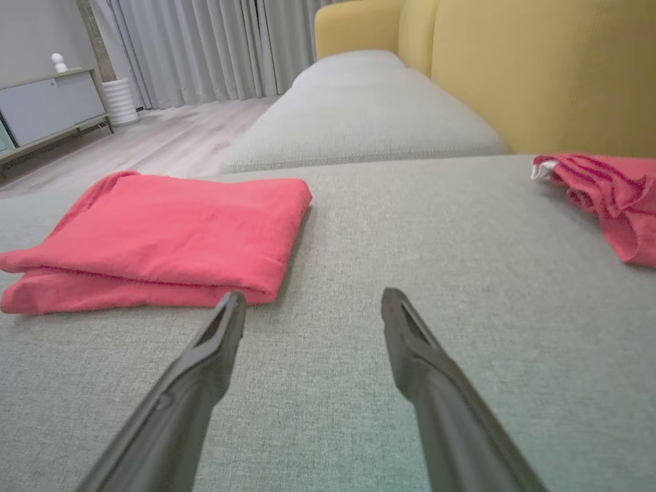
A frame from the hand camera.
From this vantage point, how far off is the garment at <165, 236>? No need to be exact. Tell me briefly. 0.23 metres, roughly.
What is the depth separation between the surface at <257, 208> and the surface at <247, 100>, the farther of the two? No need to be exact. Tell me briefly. I'd say 3.23 metres.
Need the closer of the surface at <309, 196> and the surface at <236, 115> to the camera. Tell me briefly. The surface at <309, 196> is closest.
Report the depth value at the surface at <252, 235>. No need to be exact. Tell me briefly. 0.23 metres, roughly.
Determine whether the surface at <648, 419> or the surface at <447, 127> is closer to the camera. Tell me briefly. The surface at <648, 419>, I think.
